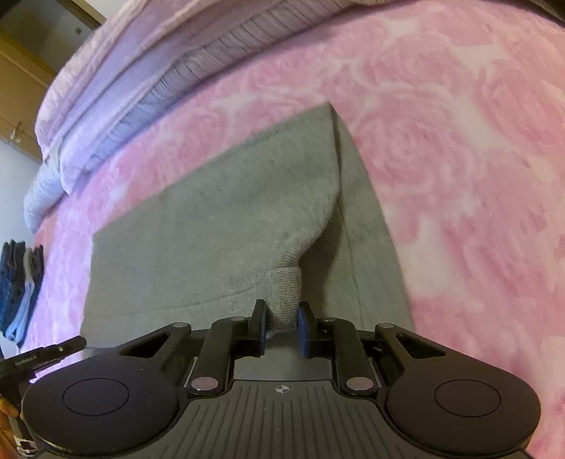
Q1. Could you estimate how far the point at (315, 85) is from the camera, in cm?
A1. 28.4

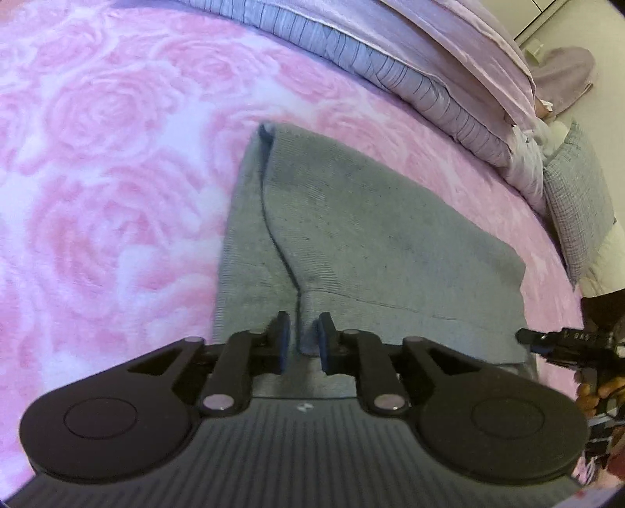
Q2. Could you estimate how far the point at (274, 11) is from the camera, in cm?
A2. 30.8

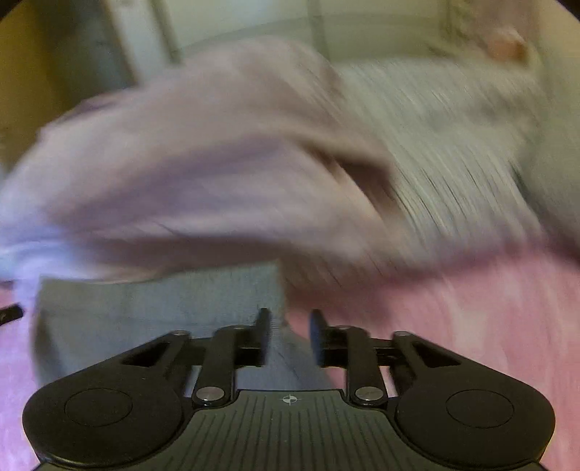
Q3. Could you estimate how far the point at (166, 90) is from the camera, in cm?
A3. 25.1

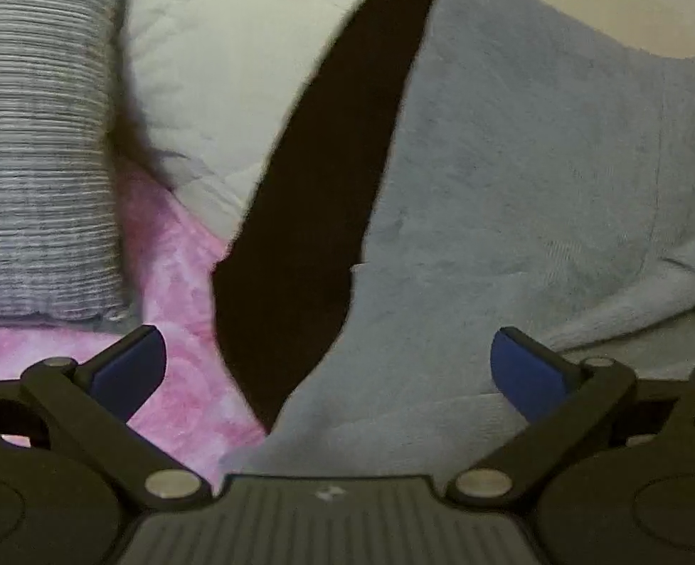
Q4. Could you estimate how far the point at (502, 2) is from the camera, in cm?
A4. 32.1

